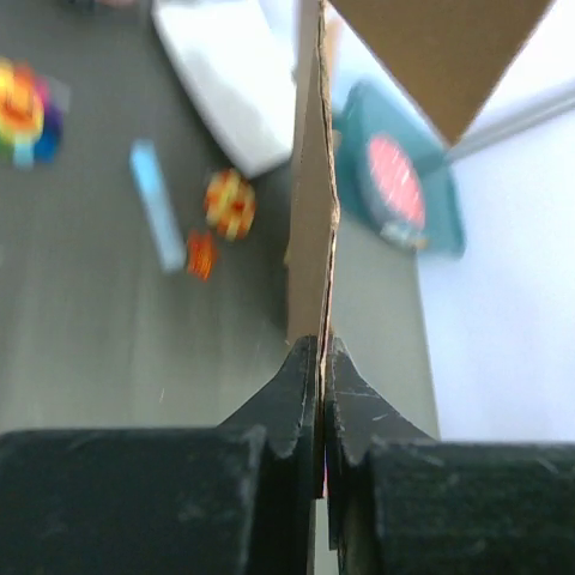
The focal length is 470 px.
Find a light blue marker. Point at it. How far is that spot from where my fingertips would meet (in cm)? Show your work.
Where the fingertips would meet: at (321, 348), depth ~ 14.9 cm
Light blue marker: at (143, 161), depth ~ 45.1 cm
Ahead = object depth - fingertip depth = 45.1 - 14.9 = 30.2 cm
Right of the fingertips ~ -17.1 cm
Down from the fingertips ~ -14.2 cm
Total distance = sqrt(ahead**2 + right**2 + down**2) = sqrt(30.2**2 + (-17.1)**2 + (-14.2)**2) = 37.5 cm
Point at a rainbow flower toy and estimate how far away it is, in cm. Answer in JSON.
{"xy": [10, 114], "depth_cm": 35.4}
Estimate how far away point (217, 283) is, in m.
0.495
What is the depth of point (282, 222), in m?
0.608
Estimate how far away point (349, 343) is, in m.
0.656
